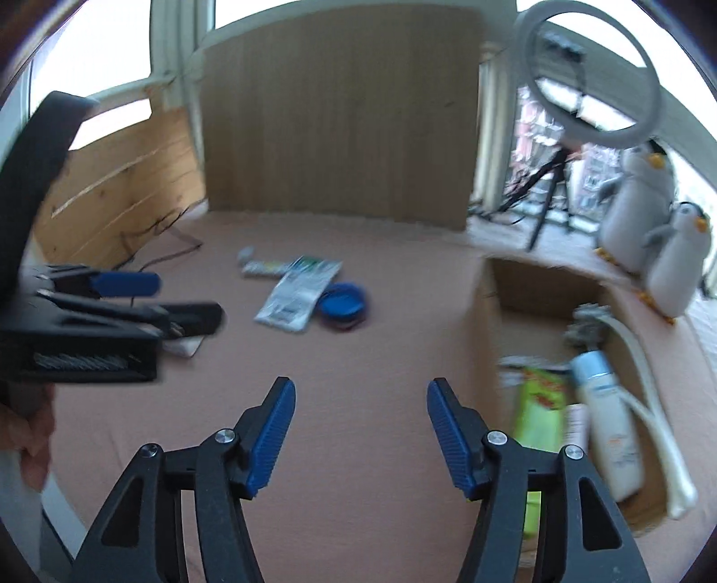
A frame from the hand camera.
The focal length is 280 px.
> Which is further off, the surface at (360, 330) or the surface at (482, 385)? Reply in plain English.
Between the surface at (482, 385) and the surface at (360, 330), the one that lies farther from the camera is the surface at (360, 330).
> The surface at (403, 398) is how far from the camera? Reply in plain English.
In camera coordinates, the surface at (403, 398) has a depth of 8.7 inches.
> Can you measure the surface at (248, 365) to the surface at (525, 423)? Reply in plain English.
The surface at (248, 365) and the surface at (525, 423) are 9.8 inches apart.
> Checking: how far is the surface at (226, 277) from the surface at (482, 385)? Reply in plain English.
The surface at (482, 385) lies at a distance from the surface at (226, 277) of about 13.3 inches.
